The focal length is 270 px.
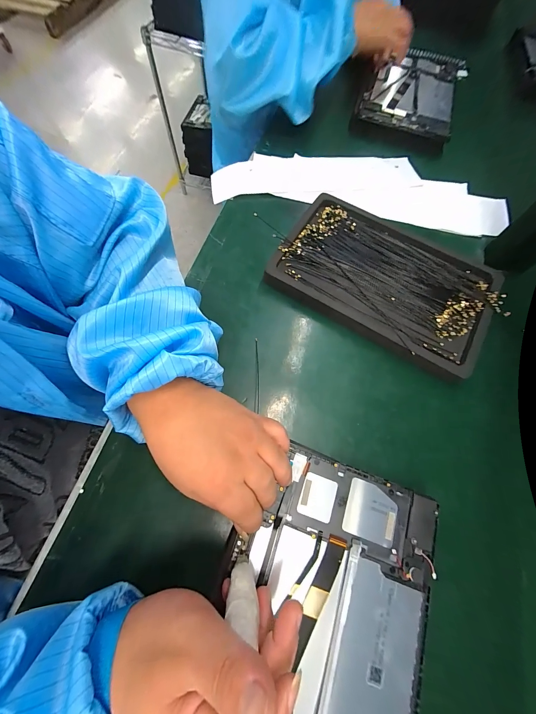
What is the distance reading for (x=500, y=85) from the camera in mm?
481

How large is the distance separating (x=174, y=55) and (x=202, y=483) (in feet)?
8.353

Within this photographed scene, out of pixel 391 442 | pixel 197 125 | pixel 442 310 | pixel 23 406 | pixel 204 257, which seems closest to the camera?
pixel 23 406

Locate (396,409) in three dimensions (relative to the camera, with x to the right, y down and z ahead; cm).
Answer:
(13.2, 5.4, 27.9)

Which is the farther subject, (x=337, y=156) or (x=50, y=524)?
(x=337, y=156)

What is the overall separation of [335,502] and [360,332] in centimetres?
17.1

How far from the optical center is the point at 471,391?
296mm

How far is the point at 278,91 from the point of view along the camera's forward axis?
1.220ft

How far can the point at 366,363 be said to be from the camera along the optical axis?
0.294 meters

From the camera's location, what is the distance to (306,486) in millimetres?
229

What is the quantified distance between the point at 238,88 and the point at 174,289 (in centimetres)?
37.7

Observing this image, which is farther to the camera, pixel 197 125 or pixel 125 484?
pixel 197 125

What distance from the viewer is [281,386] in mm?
283

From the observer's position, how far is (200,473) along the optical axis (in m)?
0.175

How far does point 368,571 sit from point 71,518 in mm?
245

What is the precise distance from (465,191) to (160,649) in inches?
22.63

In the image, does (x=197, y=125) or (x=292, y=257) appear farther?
(x=197, y=125)

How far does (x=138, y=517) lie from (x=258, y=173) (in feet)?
1.487

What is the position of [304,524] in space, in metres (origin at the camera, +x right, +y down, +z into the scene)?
(0.029, 0.134, 0.218)

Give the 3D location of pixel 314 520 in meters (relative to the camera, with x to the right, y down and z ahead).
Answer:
(0.038, 0.132, 0.220)

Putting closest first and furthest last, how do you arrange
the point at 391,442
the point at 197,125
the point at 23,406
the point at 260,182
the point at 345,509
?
the point at 23,406 < the point at 345,509 < the point at 391,442 < the point at 260,182 < the point at 197,125

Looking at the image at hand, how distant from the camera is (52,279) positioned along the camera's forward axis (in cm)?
18.6

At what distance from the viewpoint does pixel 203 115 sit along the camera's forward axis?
1210 millimetres
